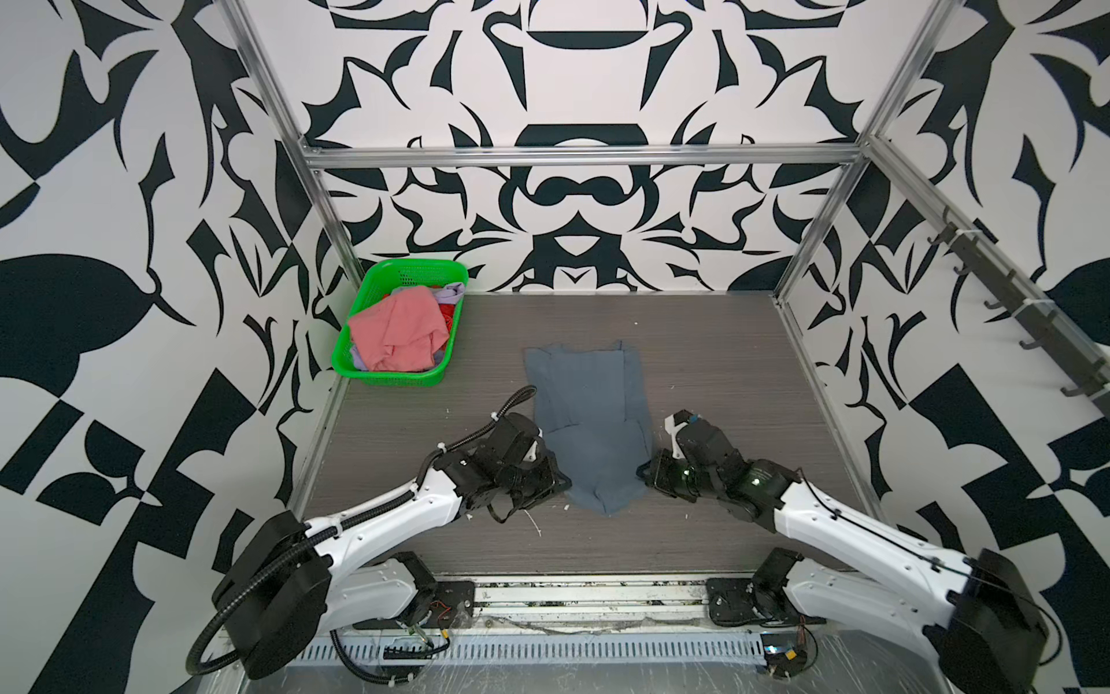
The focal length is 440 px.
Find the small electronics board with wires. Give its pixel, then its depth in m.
(783, 654), 0.719 m
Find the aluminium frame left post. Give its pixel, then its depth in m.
(245, 32), 0.765 m
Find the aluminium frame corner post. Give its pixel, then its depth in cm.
(945, 12), 74.3 cm
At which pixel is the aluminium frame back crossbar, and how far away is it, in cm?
(732, 150), 97.9 cm
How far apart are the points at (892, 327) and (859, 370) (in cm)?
13.5
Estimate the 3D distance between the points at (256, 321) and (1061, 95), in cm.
130.1
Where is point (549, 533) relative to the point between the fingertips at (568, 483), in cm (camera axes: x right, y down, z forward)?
-3.5, 10.5, 2.9
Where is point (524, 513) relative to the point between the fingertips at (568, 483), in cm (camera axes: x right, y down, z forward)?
-8.5, 7.5, 4.8
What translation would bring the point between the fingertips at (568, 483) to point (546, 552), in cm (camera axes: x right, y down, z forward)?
-3.9, 12.8, 0.4
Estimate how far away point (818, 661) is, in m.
0.698
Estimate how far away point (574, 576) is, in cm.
78.7
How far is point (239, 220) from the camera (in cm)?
78.3
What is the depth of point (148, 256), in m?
0.604
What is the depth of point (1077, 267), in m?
0.567
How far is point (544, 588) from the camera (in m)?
0.784
